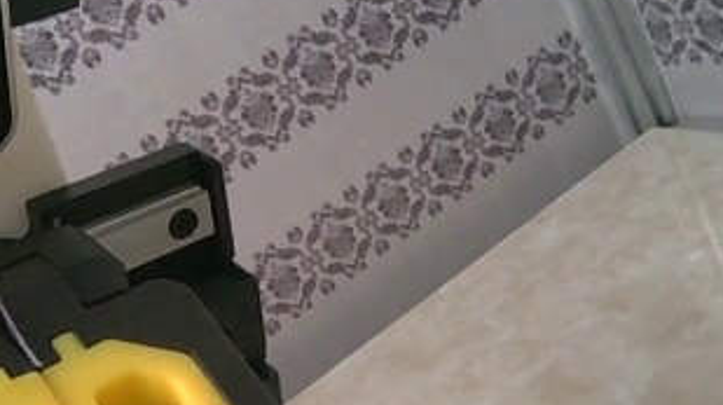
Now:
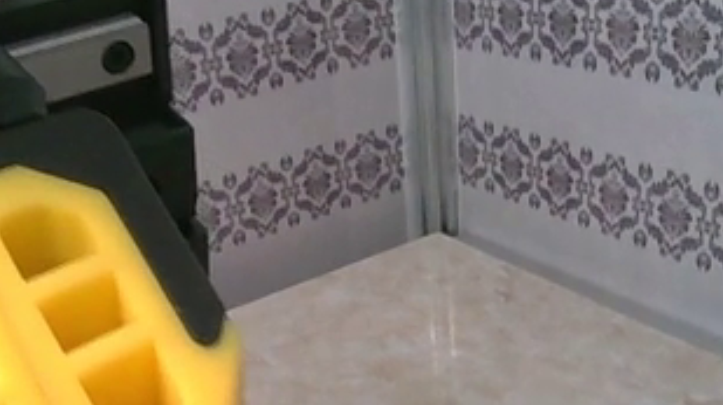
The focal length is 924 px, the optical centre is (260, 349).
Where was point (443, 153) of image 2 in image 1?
[630, 41]
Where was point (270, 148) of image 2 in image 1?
[436, 107]
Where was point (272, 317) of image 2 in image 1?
[488, 278]
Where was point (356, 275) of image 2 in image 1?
[569, 204]
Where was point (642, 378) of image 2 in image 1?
out of view
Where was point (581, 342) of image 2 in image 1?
out of view
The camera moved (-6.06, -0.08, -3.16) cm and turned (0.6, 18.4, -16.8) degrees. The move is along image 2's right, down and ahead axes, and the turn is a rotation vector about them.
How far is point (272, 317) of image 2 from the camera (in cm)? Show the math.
In image 1: (488, 278)
Lens distortion: small
With the camera's turn undone = (488, 278) rotated by (-0.6, -18.4, 16.8) degrees = (200, 314)
Parallax in x = 200 - 272 = -72 px
Pixels from centre = 200 - 260 = -60 px
Depth = (focal length × move right - pixels from centre × move ahead) / parallax = (924 × (-6.06) - (-60) × (-3.16)) / (-72) = (-5599.44 - 189.6) / (-72) = -5789.04 / (-72) = 80.4 cm
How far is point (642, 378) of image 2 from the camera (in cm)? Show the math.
In image 1: out of view, so can't triangulate
Depth ≈ 64.5 cm
